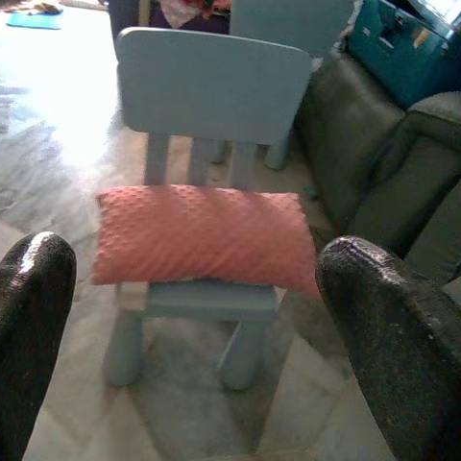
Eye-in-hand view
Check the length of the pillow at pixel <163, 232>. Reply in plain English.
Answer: Along its longest axis, the pillow at pixel <163, 232> measures 407 millimeters.
